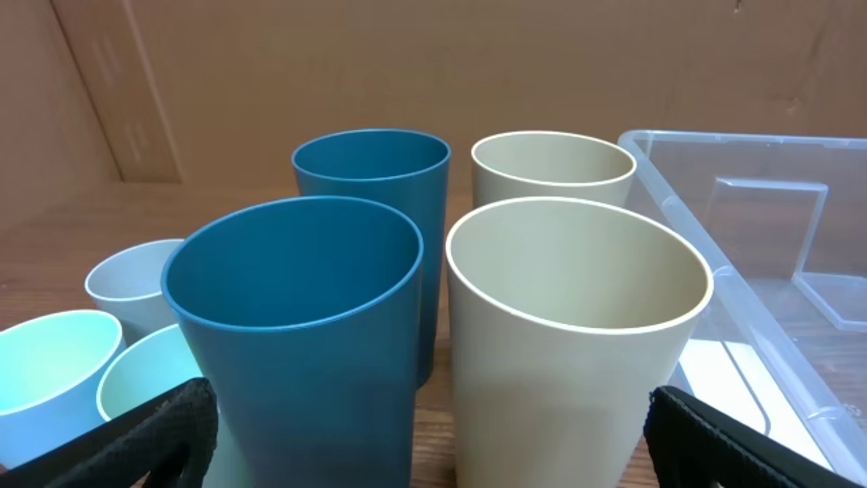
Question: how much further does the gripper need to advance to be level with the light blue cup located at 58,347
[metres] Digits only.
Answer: 0.134

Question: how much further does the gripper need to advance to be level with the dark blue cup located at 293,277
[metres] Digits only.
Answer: 0.108

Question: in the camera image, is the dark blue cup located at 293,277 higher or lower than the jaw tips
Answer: higher

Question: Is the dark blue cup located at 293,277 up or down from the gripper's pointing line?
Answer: down

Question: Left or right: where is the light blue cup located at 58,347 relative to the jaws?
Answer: left

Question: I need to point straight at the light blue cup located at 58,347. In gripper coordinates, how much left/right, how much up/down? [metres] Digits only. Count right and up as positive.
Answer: [-0.223, -0.096]

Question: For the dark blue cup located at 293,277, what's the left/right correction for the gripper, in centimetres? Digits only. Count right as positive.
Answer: -6.6

